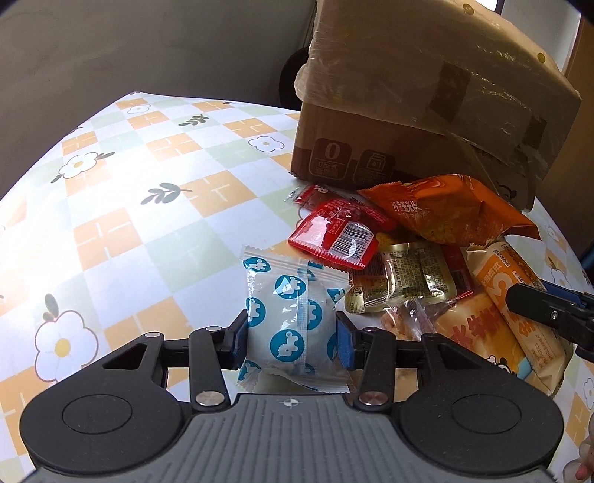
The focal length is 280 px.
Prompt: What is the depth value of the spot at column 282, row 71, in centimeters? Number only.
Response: 116.5

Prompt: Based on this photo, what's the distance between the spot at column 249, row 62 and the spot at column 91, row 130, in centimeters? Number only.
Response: 106.9

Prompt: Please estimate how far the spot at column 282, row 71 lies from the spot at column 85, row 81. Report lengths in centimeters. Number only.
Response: 90.5

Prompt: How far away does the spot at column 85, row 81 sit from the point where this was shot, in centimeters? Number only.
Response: 62.3

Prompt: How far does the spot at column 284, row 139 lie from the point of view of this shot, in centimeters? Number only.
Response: 32.9

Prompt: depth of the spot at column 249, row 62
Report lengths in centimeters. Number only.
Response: 109.0

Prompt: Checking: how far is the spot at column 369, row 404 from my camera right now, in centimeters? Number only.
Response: 6.0

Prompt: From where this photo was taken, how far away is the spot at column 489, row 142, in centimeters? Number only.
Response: 19.9

